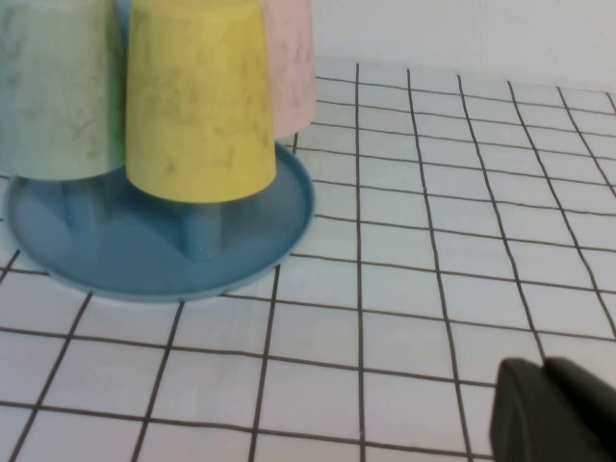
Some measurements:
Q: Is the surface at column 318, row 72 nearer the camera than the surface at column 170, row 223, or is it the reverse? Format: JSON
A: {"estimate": "surface at column 170, row 223"}
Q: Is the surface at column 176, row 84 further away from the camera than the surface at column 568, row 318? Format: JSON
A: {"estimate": false}
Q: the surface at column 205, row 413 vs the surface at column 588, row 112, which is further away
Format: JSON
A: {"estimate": "surface at column 588, row 112"}
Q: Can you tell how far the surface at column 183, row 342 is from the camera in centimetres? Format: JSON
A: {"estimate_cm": 29.5}
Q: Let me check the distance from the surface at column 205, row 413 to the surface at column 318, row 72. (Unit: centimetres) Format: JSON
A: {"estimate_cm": 36.3}
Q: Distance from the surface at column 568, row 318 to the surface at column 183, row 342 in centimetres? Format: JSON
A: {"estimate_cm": 21.5}
